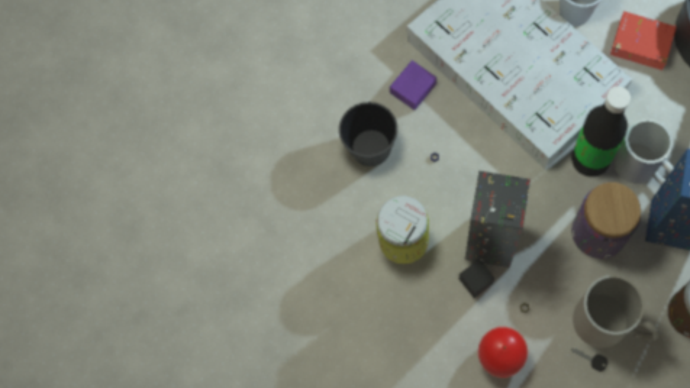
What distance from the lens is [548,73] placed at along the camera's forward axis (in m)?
1.452

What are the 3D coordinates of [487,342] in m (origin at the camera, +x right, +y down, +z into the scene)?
(0.194, 0.202, 1.329)

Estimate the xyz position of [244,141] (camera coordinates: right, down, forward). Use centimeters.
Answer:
(-15.0, -8.0, 151.1)

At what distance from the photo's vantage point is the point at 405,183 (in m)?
1.470

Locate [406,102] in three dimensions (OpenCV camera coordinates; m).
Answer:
(0.094, -0.140, 1.494)

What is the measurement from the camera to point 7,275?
1.474 m

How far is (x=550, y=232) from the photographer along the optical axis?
1.428 metres

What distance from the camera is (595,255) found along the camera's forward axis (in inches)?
54.76

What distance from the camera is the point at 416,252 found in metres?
1.385

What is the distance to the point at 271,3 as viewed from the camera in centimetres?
158.0

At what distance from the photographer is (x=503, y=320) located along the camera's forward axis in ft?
4.571

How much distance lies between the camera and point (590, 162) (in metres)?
1.395
